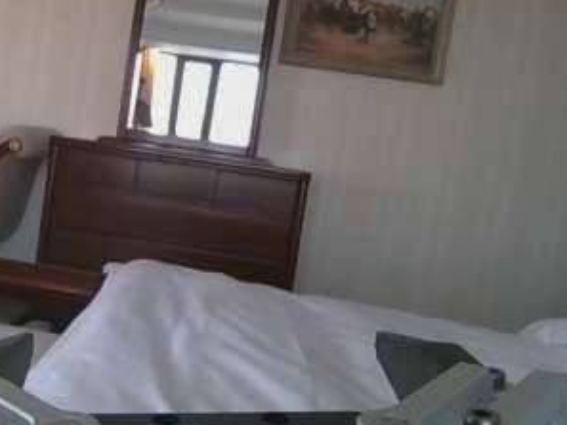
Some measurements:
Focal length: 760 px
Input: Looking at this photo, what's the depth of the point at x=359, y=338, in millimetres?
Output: About 1430 millimetres.
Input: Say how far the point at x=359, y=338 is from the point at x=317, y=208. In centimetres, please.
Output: About 232.1 centimetres.
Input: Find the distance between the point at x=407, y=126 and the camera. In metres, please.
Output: About 3.747 metres.
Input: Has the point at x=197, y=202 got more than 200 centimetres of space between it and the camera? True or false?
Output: True.
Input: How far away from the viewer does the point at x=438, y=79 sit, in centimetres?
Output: About 373.6 centimetres.
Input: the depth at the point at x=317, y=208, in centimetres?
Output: About 373.8 centimetres.
